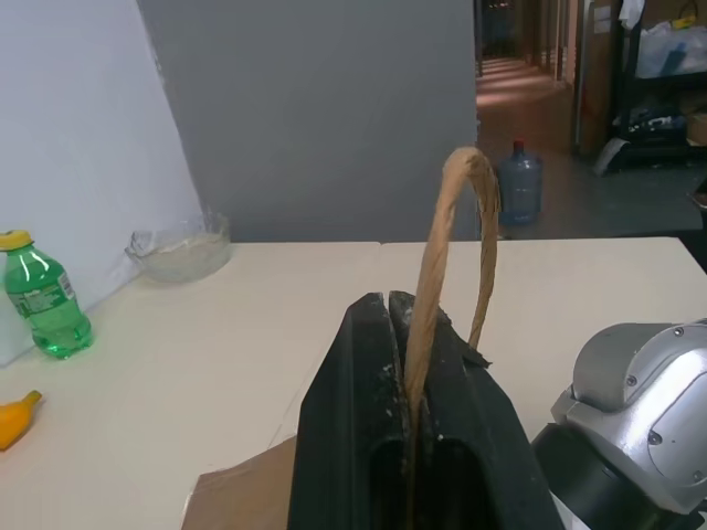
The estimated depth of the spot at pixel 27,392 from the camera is 19in.
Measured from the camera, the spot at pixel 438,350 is 3in away.
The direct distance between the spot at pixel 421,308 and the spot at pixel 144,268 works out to 27in.
